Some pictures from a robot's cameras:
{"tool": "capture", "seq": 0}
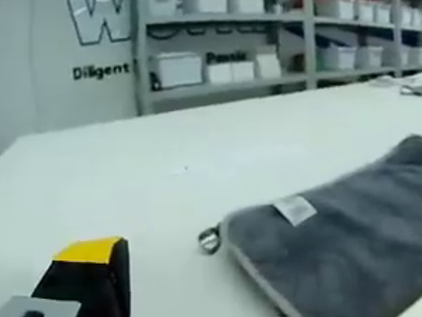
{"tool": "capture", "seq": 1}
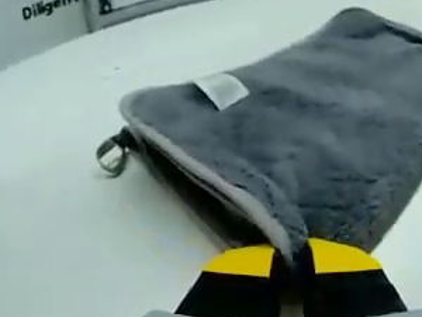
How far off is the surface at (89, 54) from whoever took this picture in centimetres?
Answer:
63 cm
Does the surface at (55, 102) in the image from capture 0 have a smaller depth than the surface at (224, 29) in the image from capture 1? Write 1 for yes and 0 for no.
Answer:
0
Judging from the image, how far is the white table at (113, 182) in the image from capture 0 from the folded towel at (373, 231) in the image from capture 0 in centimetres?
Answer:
42 cm
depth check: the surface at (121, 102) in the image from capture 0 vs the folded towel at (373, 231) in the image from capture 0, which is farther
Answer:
the surface at (121, 102) in the image from capture 0
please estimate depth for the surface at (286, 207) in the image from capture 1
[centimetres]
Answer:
13 cm
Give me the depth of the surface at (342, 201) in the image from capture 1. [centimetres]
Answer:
14 cm
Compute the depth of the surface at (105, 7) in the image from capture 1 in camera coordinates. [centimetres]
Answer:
218 cm
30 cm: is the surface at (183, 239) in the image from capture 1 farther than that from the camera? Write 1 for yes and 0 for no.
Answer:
0
